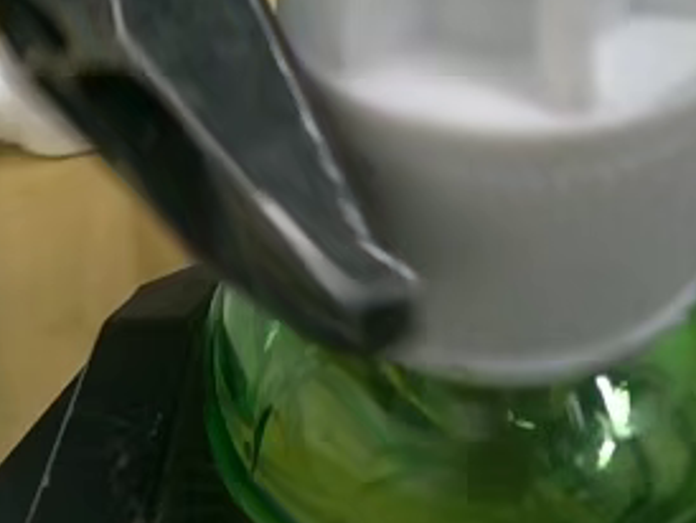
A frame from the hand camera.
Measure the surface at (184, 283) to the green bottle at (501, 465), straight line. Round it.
3 cm
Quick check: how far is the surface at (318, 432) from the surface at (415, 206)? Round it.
2 cm
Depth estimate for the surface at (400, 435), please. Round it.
6 cm
